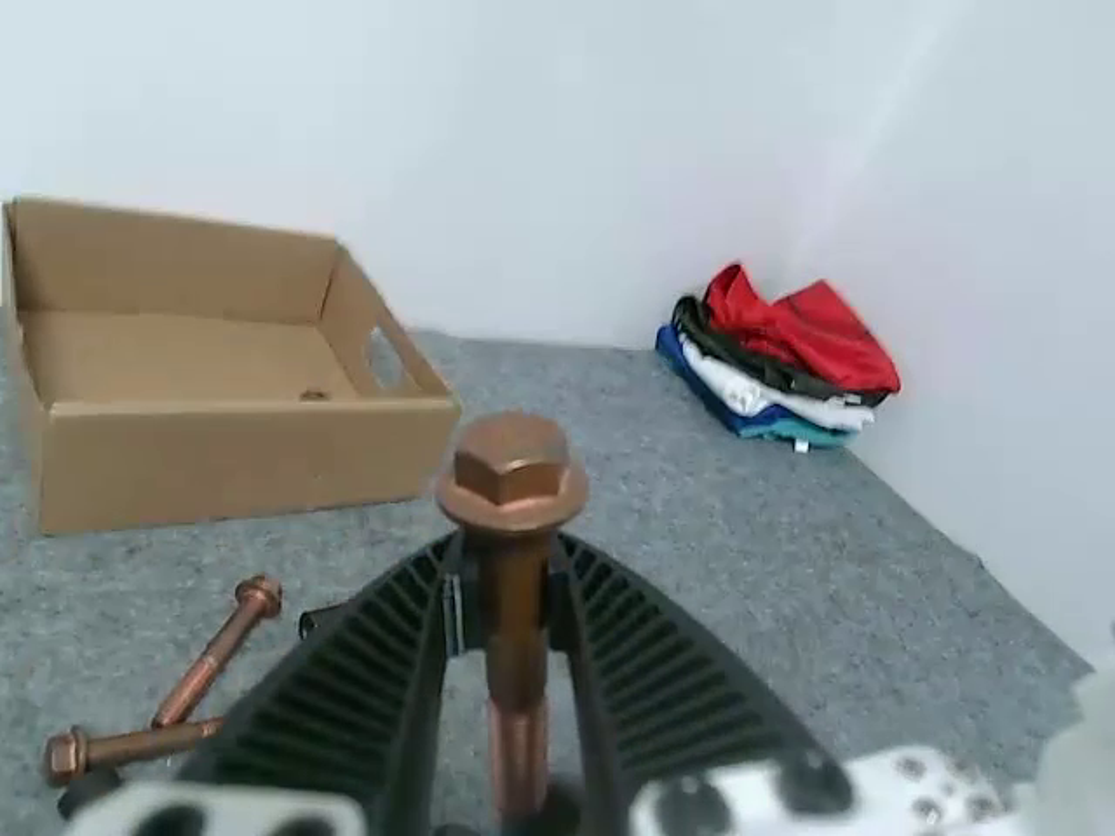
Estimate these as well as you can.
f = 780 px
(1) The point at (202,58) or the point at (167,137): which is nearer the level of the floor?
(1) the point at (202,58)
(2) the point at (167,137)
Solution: (2) the point at (167,137)
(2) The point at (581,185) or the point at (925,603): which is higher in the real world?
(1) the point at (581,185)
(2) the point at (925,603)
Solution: (1) the point at (581,185)
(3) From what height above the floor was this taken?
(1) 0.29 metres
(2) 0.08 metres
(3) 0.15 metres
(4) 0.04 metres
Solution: (1) 0.29 metres
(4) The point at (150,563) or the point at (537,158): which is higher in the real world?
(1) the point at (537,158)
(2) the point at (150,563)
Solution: (1) the point at (537,158)
